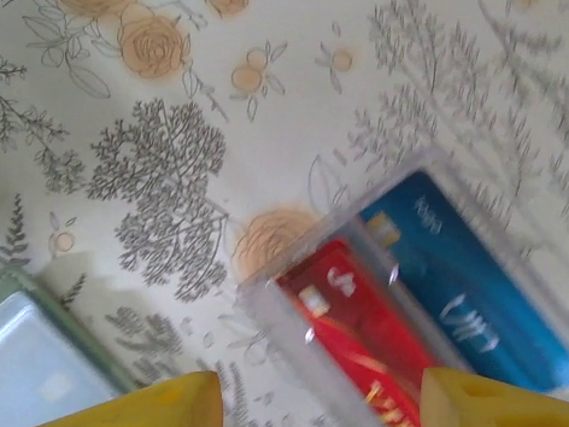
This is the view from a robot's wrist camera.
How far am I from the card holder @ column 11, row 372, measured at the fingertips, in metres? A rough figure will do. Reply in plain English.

The gap is 0.15 meters.

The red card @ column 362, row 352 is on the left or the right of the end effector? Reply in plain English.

Going by the photo, right.

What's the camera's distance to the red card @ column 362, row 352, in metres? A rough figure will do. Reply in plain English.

I'd estimate 0.17 meters.

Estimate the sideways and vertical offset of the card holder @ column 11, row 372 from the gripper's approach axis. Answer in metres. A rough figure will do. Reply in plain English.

Move 0.12 meters to the left and 0.06 meters down.

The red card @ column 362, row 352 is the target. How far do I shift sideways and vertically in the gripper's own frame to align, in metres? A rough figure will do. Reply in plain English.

To center the red card @ column 362, row 352 on the tool axis, the gripper moves 0.02 meters to the right and 0.04 meters down.

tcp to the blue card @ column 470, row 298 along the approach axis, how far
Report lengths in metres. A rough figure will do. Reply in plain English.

Close to 0.06 meters.

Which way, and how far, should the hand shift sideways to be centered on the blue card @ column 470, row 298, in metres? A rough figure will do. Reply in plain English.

Should be 0.05 meters to the right.

